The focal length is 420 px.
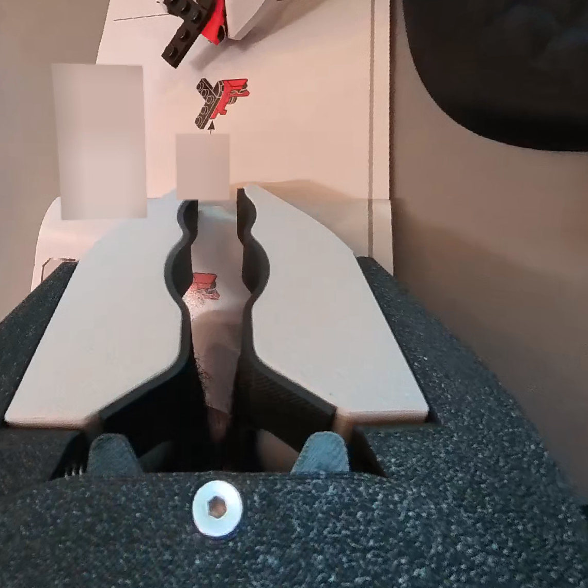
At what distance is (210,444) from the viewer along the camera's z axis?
13.7cm

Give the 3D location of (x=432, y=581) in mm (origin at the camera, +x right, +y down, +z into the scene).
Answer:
(13, 29, 53)

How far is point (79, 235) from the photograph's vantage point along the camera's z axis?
145 millimetres

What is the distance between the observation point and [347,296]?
0.295ft

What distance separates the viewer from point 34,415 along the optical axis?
6.2 centimetres

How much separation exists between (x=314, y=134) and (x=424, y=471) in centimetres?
11.6

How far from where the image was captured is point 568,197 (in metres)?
0.14

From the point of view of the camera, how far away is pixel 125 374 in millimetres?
70

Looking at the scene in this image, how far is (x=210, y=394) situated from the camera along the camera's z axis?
0.455 feet

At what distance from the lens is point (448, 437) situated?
7.0 cm

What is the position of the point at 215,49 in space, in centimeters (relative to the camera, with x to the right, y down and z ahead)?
(-3.4, -10.3, 15.7)

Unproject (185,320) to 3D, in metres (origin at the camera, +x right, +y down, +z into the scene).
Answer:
(-0.022, 0.005, 0.080)

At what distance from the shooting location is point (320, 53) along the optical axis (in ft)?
0.50
